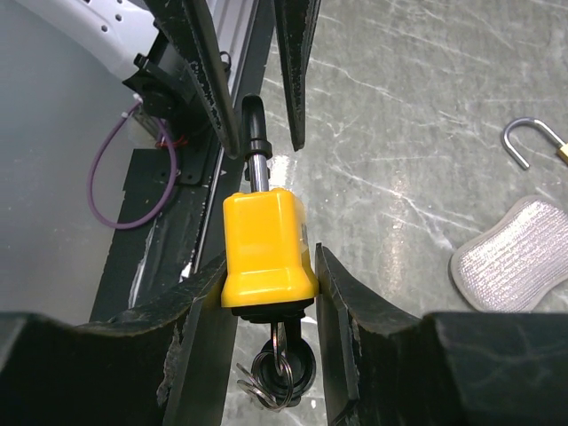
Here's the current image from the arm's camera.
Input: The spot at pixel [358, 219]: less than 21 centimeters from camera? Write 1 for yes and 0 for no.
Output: 0
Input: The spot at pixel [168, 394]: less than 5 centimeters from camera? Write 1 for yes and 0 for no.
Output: 0
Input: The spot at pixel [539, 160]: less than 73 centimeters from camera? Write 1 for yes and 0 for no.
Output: 1
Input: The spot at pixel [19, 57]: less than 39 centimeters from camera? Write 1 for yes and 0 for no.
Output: 0
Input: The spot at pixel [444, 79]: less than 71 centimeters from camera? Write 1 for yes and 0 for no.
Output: 1
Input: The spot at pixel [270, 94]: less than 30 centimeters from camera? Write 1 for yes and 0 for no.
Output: 0
